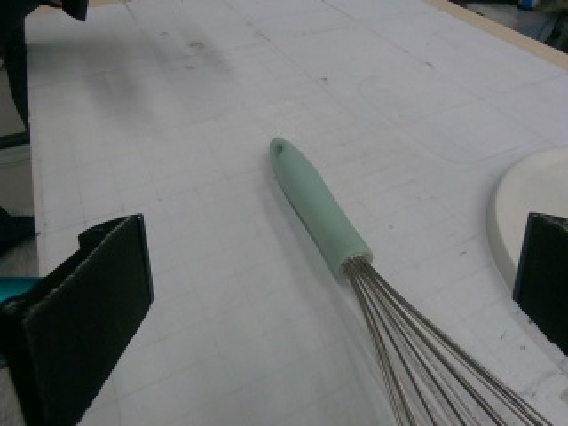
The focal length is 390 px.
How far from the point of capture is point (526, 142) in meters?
0.304

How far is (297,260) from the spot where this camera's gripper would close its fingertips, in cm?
11.2

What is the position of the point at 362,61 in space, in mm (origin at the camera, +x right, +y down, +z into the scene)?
(83, -160, 404)

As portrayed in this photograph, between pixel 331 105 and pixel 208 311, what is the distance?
0.718 ft

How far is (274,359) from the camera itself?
0.182m

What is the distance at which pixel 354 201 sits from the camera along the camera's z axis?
256mm

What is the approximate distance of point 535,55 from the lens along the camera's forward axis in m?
0.421

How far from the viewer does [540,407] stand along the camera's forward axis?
167 mm

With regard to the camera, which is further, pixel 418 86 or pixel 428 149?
pixel 418 86

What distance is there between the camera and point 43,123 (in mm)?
318

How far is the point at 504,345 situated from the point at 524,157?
169 mm

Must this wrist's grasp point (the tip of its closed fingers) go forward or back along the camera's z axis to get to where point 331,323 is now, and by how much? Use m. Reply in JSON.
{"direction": "forward", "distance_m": 0.082}

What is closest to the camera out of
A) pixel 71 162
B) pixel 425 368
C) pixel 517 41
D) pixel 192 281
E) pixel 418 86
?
pixel 425 368

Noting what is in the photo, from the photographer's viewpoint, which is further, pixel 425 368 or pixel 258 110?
pixel 258 110

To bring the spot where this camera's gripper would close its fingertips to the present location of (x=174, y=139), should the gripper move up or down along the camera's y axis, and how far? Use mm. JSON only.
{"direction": "up", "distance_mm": 64}

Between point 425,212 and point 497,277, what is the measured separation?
0.193ft

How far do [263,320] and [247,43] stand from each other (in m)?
0.340

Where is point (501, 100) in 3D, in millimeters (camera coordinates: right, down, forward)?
(201, -104, 351)

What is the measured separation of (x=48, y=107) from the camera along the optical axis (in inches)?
13.21

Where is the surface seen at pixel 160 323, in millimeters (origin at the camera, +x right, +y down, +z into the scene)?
(-62, 56, 194)

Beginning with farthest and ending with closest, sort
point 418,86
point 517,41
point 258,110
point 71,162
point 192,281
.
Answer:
1. point 517,41
2. point 418,86
3. point 258,110
4. point 71,162
5. point 192,281

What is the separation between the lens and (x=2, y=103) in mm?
1548

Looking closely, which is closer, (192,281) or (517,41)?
(192,281)

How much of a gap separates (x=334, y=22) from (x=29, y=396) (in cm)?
50.9

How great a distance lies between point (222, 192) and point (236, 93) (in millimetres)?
134

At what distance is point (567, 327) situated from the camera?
0.253ft

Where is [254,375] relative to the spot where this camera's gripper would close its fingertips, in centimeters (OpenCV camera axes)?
(-2.4, 6.8, 6.5)
